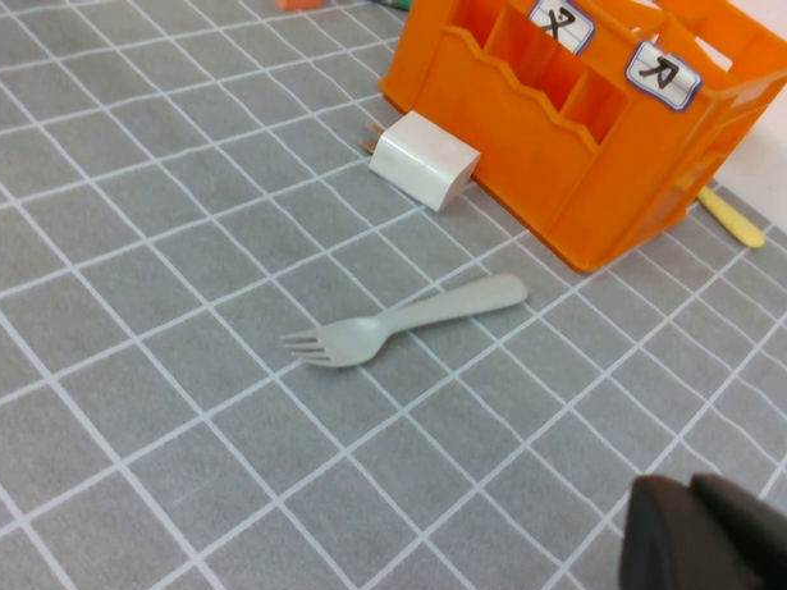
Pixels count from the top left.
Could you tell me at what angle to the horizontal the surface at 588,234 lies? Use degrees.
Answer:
80
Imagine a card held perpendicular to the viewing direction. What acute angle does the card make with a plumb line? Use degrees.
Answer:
43
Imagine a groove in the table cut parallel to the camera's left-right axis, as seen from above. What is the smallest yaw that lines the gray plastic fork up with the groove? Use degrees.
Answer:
33
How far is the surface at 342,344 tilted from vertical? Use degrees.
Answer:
81
